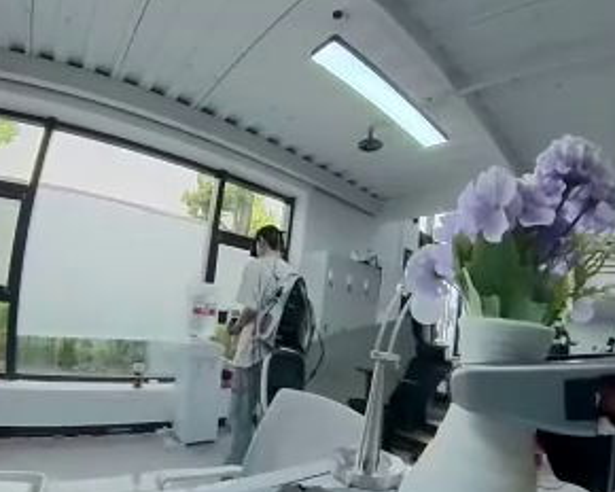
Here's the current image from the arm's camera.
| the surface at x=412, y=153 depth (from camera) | 3.2 metres. |
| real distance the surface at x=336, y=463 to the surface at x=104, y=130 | 3.2 metres. |
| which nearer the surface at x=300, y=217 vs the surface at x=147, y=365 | The surface at x=147, y=365. |
